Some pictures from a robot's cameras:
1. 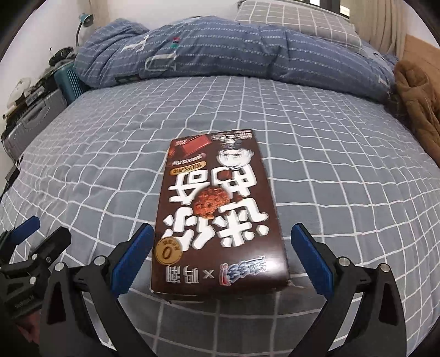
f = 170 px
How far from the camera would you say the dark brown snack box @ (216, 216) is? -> Looks like 11.6 centimetres.
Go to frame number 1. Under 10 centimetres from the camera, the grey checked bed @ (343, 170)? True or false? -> false
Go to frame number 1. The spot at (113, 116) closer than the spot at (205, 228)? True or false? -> false
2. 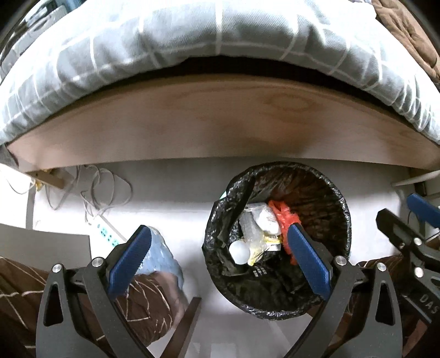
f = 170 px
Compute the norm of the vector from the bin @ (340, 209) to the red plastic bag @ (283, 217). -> About 14.4 centimetres, straight-line.
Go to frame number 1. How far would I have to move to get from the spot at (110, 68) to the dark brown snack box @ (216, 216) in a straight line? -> Roughly 87.5 centimetres.
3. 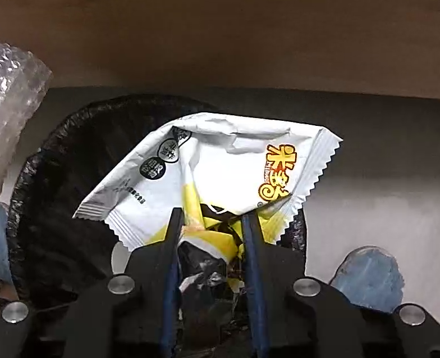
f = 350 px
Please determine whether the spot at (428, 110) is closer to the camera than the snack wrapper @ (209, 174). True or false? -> false
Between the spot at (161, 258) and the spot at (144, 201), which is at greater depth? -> The spot at (144, 201) lies farther out.
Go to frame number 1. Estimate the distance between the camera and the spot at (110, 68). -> Roughly 53.7 centimetres.
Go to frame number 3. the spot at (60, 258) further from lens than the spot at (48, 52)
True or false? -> true
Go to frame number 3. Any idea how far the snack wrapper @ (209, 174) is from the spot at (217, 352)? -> Roughly 22.1 centimetres.
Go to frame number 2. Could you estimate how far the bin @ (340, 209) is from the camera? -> Around 26.6 centimetres.
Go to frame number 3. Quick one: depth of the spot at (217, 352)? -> The camera is 27.5 centimetres from the spot at (217, 352).
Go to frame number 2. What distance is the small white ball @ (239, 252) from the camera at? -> 41.0 centimetres from the camera.
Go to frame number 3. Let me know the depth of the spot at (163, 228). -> About 12.6 centimetres from the camera.
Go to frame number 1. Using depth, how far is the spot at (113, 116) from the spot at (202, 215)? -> Around 42.1 centimetres, point to point.
